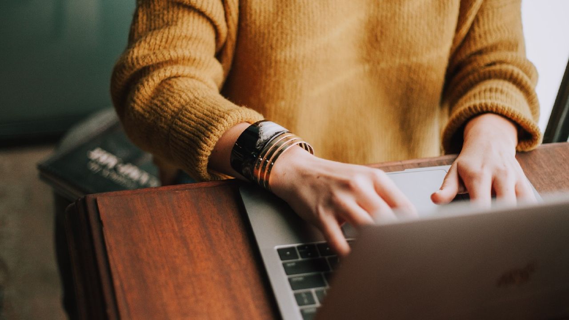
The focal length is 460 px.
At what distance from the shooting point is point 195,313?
39 centimetres

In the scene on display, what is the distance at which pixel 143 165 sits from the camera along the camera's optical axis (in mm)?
1405

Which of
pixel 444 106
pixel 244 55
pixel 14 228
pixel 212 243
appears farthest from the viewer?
pixel 14 228

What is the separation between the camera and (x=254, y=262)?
0.44m

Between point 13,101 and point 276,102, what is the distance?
1460 millimetres

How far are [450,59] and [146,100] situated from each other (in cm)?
56

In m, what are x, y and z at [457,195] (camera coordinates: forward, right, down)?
(0.55, 0.21, 0.04)

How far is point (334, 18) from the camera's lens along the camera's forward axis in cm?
74

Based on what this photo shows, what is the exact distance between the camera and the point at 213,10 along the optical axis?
658 millimetres

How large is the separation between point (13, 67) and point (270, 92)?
1.39 metres

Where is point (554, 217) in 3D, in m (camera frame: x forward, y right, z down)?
(0.32, 0.19, 0.04)

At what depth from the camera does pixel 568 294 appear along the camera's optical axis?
0.41 metres

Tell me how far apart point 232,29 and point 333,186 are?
1.14ft

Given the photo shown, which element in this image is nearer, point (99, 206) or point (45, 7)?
point (99, 206)

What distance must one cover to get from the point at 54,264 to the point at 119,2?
961mm

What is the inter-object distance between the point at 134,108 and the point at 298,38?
0.91ft

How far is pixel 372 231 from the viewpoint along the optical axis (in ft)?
0.94

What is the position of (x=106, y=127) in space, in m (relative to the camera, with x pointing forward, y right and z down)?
(1.46, -0.56, -0.10)

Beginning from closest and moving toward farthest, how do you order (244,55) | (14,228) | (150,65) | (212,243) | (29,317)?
(212,243) → (150,65) → (244,55) → (29,317) → (14,228)

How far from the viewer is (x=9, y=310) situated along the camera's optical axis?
1.29 m

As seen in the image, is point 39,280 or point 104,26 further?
point 104,26

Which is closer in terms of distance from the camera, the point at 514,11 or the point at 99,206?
the point at 99,206

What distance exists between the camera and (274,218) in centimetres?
49
